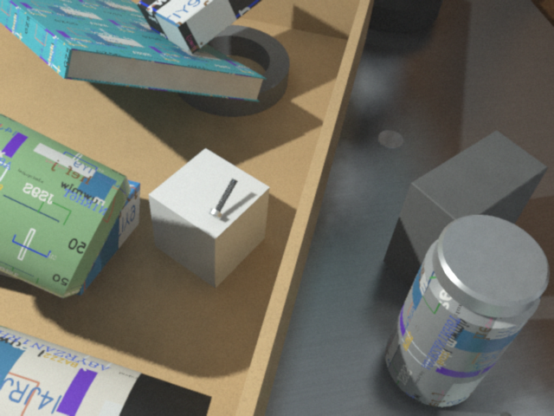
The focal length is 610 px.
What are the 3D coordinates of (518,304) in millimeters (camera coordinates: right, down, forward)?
(124, 49, 313)

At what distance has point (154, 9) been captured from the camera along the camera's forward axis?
50.0cm

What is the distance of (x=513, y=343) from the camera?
44.6cm

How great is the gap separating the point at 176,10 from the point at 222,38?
136mm

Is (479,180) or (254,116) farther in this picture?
(254,116)

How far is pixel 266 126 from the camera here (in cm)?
57.1

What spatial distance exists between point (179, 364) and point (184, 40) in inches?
9.69

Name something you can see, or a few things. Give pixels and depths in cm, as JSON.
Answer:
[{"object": "bolt", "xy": [222, 200], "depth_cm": 41.5}, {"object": "cube", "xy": [200, 230], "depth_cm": 41.2}, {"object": "box", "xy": [460, 192], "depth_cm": 41.1}, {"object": "jar", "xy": [465, 308], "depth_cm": 32.6}]

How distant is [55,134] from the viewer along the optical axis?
54.3 centimetres

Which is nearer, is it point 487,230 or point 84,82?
point 487,230

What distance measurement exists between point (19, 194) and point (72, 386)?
9.9cm

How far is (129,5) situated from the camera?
0.621 meters

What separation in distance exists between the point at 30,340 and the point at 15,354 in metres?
0.017

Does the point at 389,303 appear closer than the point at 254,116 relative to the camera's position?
Yes

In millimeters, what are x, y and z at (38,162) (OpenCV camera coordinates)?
(-123, -24, 317)

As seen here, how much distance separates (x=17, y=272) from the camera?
1.066 feet

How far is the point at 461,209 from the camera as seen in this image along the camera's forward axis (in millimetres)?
401

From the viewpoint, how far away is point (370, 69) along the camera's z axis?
643 mm
